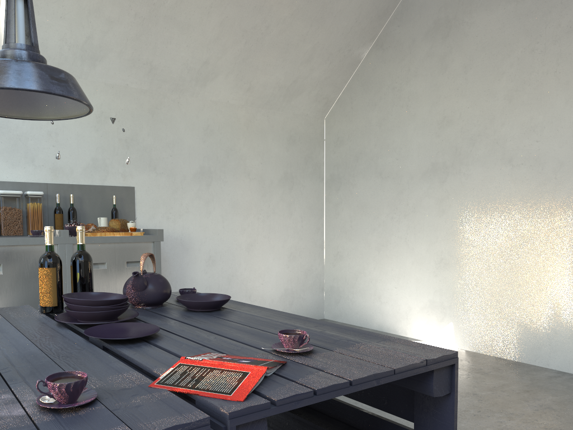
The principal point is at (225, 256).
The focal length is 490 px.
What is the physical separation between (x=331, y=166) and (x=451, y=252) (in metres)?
1.76

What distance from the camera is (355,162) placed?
5370 mm

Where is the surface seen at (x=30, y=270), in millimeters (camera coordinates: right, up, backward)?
(-1382, -94, -3456)

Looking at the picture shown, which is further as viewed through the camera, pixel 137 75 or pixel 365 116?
pixel 365 116

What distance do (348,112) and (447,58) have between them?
1.21m

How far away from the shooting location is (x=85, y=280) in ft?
6.57

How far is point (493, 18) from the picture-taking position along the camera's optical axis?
160 inches

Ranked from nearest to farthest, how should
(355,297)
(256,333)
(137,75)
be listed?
(256,333) < (137,75) < (355,297)

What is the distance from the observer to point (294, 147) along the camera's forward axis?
18.0 feet

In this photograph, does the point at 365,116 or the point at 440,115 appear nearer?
the point at 440,115

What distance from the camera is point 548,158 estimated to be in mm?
3787

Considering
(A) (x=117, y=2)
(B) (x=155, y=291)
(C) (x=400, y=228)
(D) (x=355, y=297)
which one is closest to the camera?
(B) (x=155, y=291)

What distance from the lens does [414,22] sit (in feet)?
15.4

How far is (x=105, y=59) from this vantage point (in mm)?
4068

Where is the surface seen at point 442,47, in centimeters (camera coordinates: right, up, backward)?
(199, 191, -446)

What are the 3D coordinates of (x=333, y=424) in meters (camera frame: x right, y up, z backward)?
(0.37, -0.58, -1.70)

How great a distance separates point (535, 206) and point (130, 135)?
3410 mm

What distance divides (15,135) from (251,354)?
328 centimetres

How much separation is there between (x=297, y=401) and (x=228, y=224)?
4058mm

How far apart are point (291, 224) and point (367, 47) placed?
201 cm

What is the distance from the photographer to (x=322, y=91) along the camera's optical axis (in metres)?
5.35

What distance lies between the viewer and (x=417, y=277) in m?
4.79

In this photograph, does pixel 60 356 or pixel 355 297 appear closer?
pixel 60 356
